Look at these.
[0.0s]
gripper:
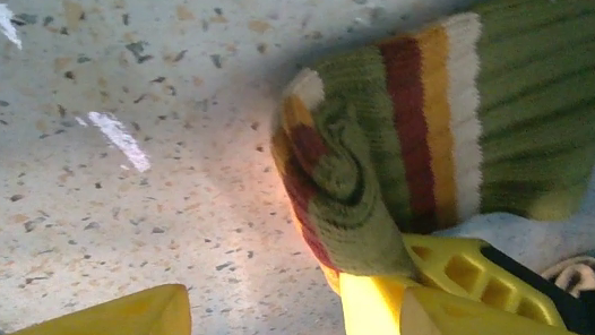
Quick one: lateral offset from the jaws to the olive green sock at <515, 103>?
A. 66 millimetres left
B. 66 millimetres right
B. 66 millimetres right
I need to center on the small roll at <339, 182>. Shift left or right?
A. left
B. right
B. right
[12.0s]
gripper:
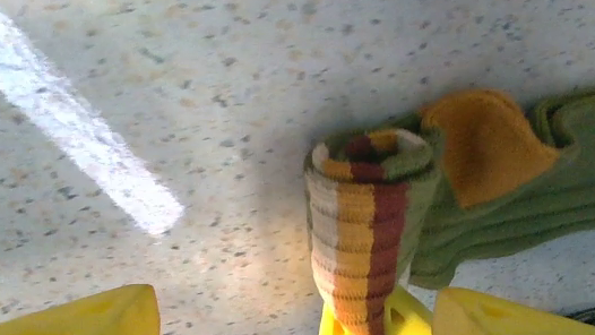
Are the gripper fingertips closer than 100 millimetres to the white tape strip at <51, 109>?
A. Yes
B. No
A. Yes
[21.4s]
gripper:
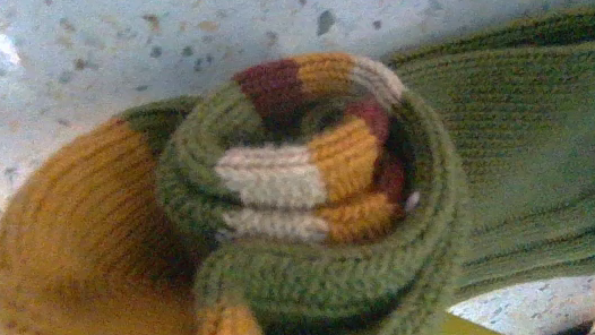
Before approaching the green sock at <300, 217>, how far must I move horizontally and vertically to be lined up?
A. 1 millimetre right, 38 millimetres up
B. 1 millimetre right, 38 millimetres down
A. 1 millimetre right, 38 millimetres up
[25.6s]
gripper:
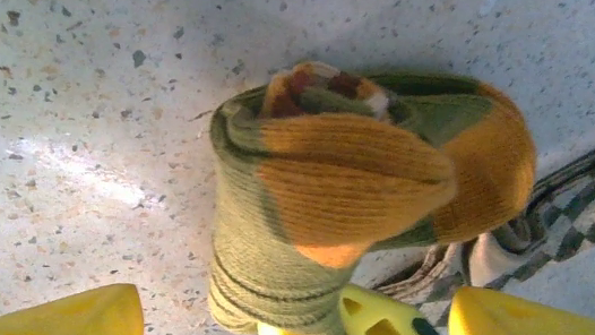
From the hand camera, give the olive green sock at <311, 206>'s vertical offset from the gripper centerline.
17 millimetres up.
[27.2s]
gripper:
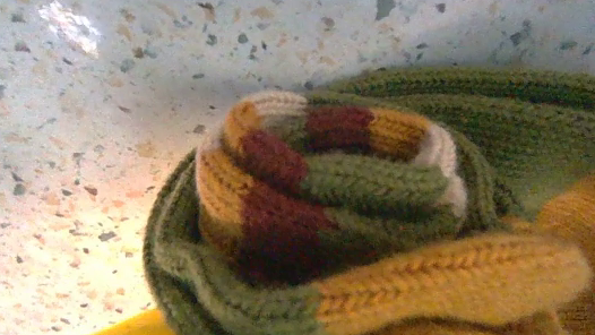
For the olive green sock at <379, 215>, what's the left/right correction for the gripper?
13 millimetres right.
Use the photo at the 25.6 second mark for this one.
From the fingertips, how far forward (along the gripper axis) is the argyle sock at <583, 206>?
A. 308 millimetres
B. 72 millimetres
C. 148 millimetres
C. 148 millimetres
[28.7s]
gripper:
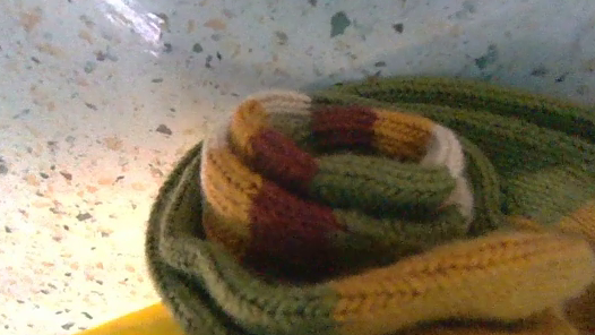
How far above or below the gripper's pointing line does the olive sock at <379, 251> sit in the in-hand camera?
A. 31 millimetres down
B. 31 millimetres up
B. 31 millimetres up
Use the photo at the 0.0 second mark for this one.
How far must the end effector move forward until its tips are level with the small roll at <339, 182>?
25 millimetres.
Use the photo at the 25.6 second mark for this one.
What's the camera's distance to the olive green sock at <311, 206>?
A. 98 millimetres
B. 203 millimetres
A. 98 millimetres
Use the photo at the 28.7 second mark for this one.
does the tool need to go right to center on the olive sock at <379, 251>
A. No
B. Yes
B. Yes
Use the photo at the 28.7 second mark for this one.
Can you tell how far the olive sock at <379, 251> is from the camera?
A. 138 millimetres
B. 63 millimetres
B. 63 millimetres
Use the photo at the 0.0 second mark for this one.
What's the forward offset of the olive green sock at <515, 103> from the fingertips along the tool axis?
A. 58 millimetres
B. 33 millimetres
A. 58 millimetres
